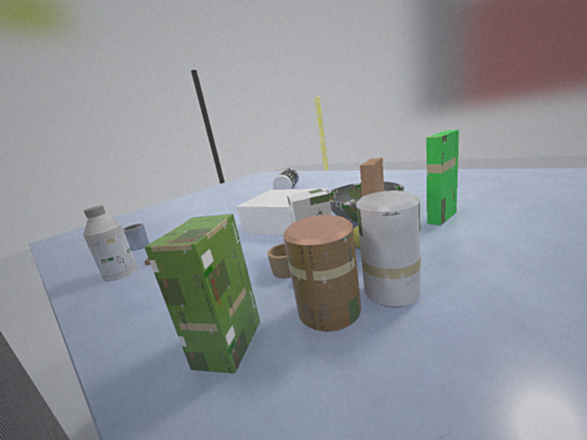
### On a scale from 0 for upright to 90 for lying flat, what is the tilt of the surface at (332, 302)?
0°

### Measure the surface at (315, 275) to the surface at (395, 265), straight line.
9.0 cm

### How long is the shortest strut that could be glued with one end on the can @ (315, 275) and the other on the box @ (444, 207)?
25.7 cm

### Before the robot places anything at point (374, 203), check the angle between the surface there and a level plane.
2°

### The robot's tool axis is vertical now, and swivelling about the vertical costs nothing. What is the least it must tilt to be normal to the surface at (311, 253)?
90°

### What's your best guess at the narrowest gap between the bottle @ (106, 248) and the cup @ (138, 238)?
8.2 cm

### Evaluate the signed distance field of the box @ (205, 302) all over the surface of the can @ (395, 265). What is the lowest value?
13.2 cm

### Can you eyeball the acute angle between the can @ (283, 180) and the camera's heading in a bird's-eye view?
16°

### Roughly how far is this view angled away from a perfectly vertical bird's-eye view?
71°

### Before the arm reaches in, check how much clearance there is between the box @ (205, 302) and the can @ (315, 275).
4.6 cm

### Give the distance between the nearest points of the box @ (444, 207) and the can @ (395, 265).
19.1 cm

